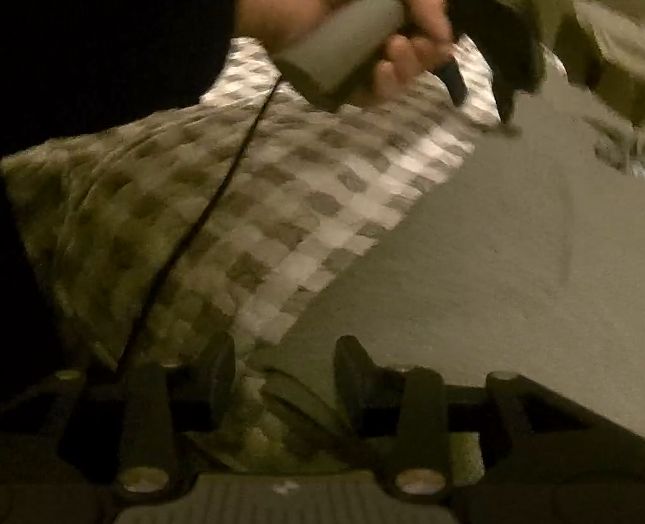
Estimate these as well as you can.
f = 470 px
est. distance the quilt at (280, 222) to the shirt at (565, 305) (inches)	6.7
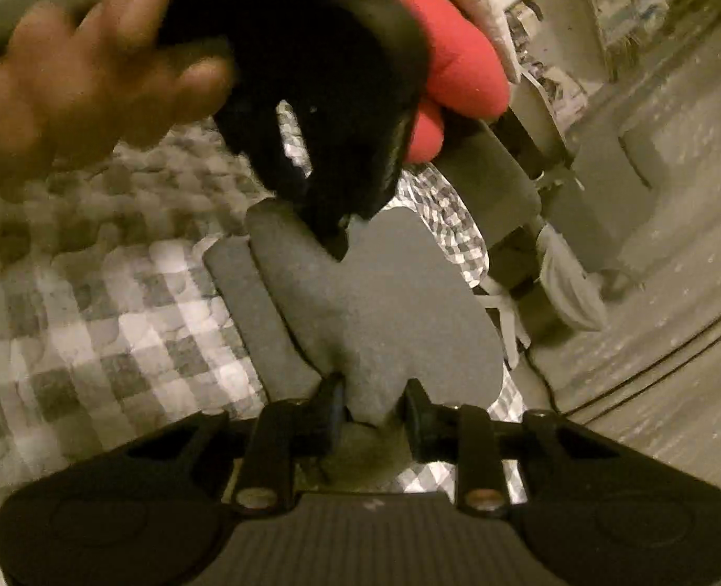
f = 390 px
est. distance point (157, 224) to point (485, 182) (inches)	22.2
